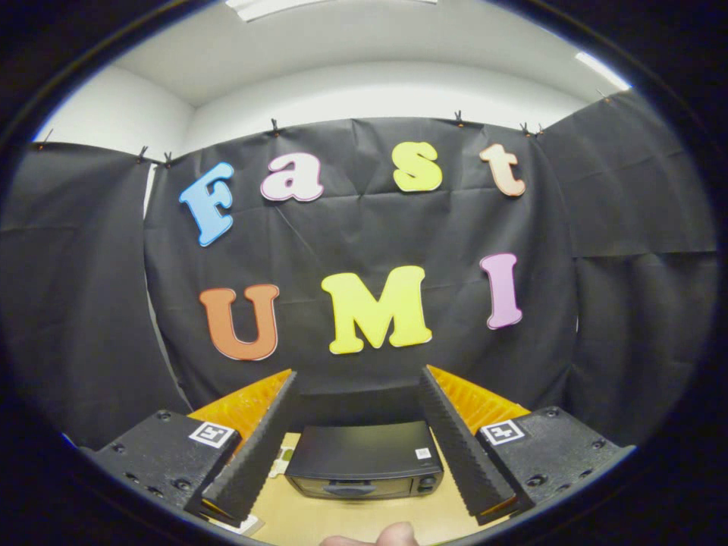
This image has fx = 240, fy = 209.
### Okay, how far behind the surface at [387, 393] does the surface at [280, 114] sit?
22.5 cm

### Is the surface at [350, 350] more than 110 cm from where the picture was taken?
no

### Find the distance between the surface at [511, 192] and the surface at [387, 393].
101.7 cm

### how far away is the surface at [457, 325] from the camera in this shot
80.0 cm

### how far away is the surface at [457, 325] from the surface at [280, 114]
143.3 cm

